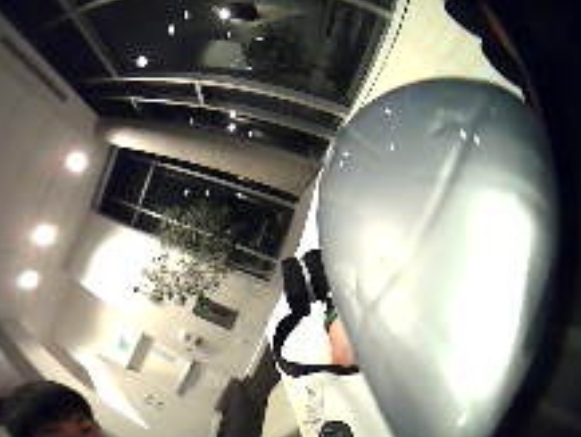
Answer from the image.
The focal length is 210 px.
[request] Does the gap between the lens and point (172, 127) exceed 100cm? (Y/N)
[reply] Y
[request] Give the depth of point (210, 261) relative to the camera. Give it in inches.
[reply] 88.9in or so.
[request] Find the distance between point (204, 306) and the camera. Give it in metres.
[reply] Estimated at 2.847m.
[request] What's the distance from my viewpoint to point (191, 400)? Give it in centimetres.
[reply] 253.6cm, roughly.
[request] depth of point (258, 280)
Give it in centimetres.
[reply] About 318.3cm from the camera.
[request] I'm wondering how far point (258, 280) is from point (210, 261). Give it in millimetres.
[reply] About 1121mm apart.
